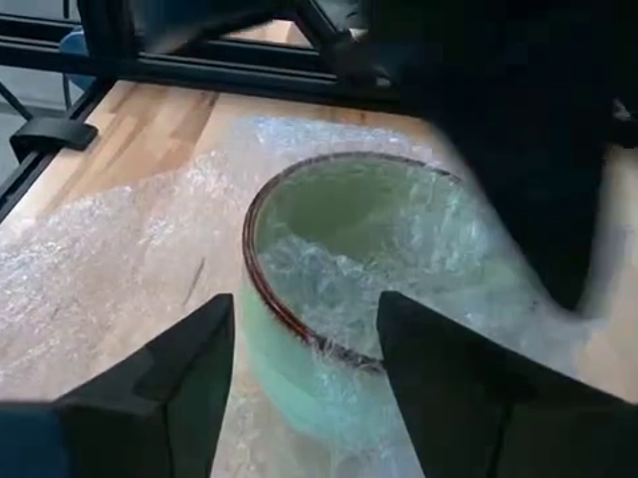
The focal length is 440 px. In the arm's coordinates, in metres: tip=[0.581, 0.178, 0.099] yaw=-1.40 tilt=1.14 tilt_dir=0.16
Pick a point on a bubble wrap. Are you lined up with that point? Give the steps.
Bubble wrap: at (81, 279)
Where the gripper would land if it went straight down: (295, 452)
Gap right in the image: about -0.111 m
Gap up in the image: about 0.084 m
Image right, in the arm's axes = (cos(yaw), sin(yaw)) = (cos(-1.40), sin(-1.40)) = (0.170, -0.985)
Image up, in the arm's axes = (-sin(yaw), cos(yaw)) = (0.985, 0.170)
Move = gap right * image right + gap up * image up = -0.111 * (0.170, -0.985) + 0.084 * (0.985, 0.170) = (0.064, 0.124) m
Target = tip + move = (0.581, 0.178) + (0.064, 0.124) = (0.645, 0.302) m
Distance to move = sqrt(0.064^2 + 0.124^2) = 0.140 m
Lined up (within 0.02 m)? 0.140 >= 0.02, so no
